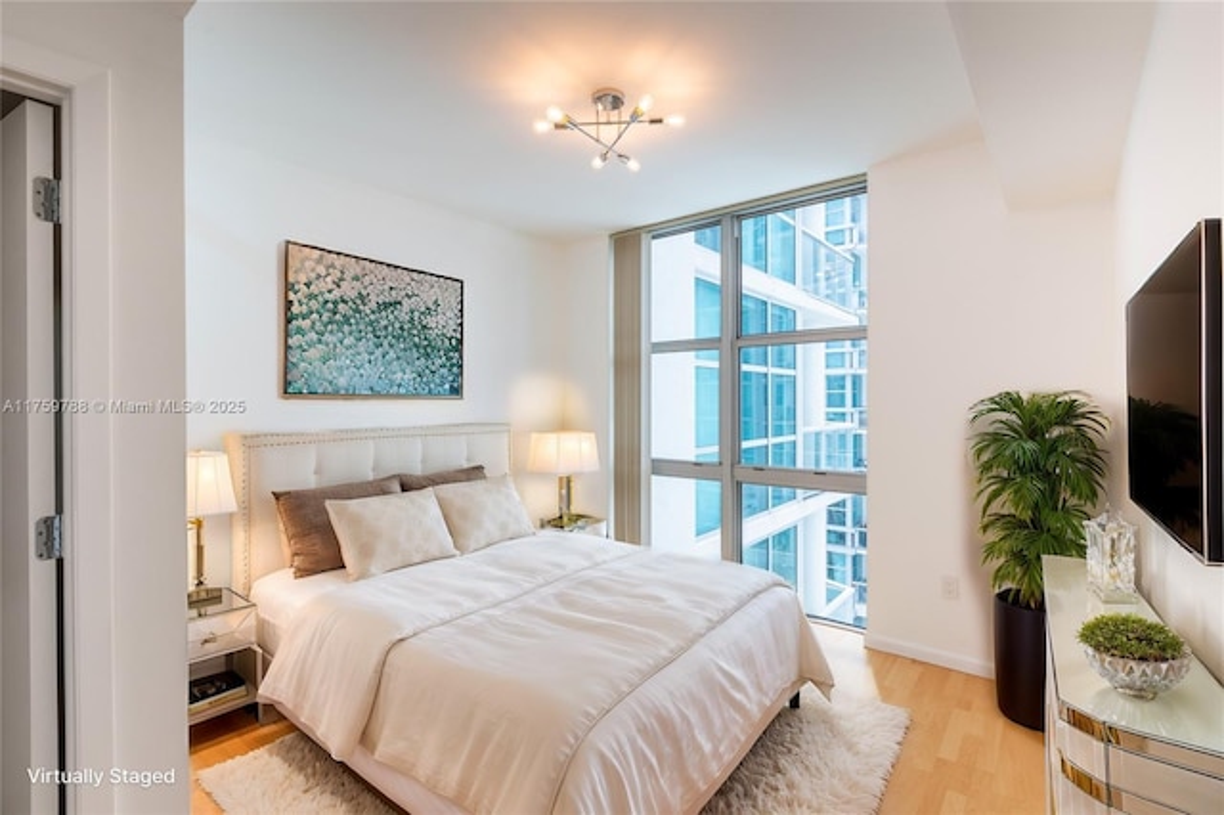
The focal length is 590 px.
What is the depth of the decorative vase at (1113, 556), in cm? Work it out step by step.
Edges: (1110, 510), (1110, 603)
True size ≈ 29.7 cm
Size in pixels = 603 - 510 = 93 px
Depth = focal length * true size / size in pixels = 590 * 29.7 / 93 = 188.4 cm
